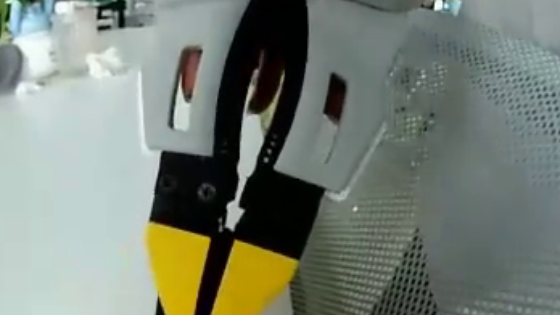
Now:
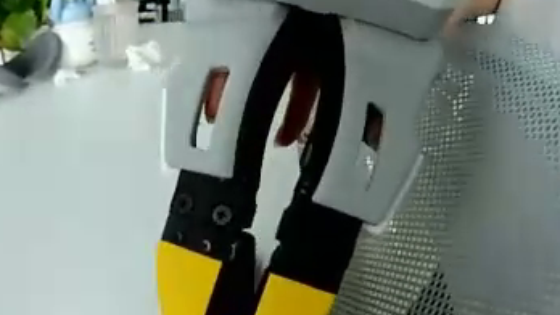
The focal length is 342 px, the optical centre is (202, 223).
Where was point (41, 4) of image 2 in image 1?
[0, 16]
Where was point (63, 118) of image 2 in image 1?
[28, 129]
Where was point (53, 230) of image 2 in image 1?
[29, 240]
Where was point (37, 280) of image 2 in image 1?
[18, 290]
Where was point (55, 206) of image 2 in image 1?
[29, 216]
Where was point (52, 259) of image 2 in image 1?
[31, 268]
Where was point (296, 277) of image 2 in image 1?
moved
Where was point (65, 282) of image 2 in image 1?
[46, 289]
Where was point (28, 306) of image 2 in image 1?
out of view
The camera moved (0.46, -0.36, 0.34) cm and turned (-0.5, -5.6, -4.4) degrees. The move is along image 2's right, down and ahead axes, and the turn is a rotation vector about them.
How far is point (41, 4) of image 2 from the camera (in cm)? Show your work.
In image 1: (0, 16)
Lens distortion: too large to triangulate
Depth ≈ 48.3 cm
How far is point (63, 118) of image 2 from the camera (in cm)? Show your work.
In image 1: (28, 129)
Lens distortion: too large to triangulate
Depth ≈ 37.0 cm
